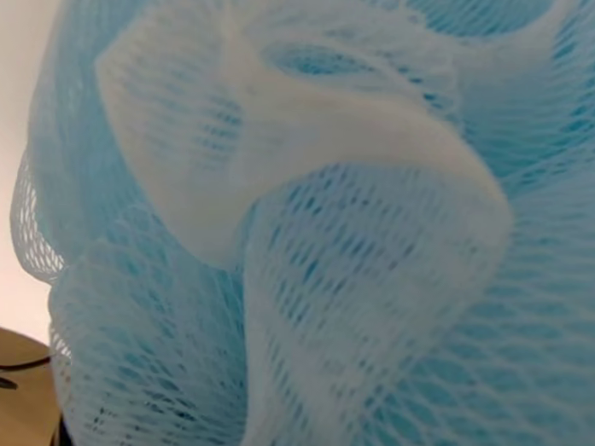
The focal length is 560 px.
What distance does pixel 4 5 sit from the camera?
181 mm

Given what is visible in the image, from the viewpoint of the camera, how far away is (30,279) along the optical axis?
0.261m

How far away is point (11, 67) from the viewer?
194mm

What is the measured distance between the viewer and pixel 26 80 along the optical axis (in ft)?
0.648

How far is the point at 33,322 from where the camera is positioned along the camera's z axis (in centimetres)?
27.9

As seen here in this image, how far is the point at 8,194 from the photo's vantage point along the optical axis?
0.758 ft
